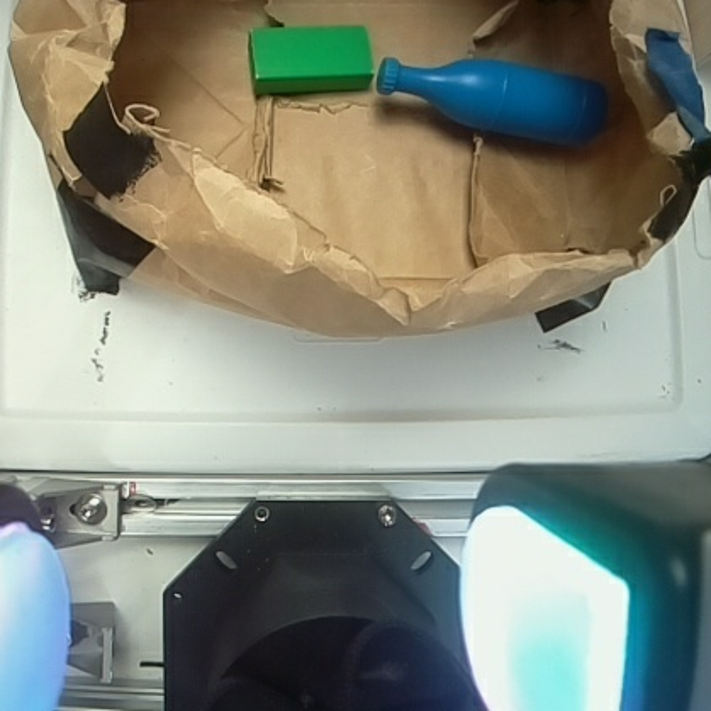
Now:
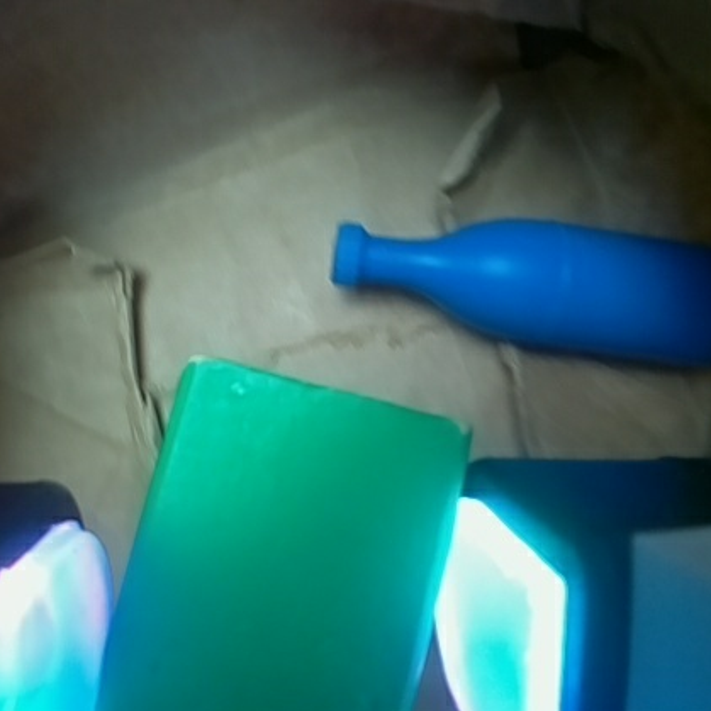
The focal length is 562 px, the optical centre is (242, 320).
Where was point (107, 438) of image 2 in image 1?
[237, 119]
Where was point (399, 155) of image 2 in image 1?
[453, 24]
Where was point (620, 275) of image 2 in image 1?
[546, 101]
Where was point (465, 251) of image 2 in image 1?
[474, 65]
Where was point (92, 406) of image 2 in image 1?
[234, 99]
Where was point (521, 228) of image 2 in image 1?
[505, 63]
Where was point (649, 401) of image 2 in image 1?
[544, 196]
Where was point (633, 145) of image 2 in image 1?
[580, 57]
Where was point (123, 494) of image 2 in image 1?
[236, 152]
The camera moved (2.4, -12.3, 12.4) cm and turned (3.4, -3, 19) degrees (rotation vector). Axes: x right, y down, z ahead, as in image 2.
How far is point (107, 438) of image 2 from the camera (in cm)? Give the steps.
Match in image 1: (237, 119)
Lens distortion: small
With the camera's turn undone = (237, 119) rotated by (-3.4, 3, -19) degrees = (207, 163)
Disparity in y = 163 - 438 = -275 px
Pixels from centre = 163 - 320 = -157 px
Depth = (focal length × move down - pixels from centre × move ahead) / disparity = (562 × (-12.3) - (-157) × 12.4) / (-275) = (-6912.6 - (-1946.8)) / (-275) = -4965.8 / (-275) = 18.1 cm
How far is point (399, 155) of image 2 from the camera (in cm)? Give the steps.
Match in image 1: (453, 24)
Lens distortion: too large to triangulate
Depth by eye ≈ 17.9 cm
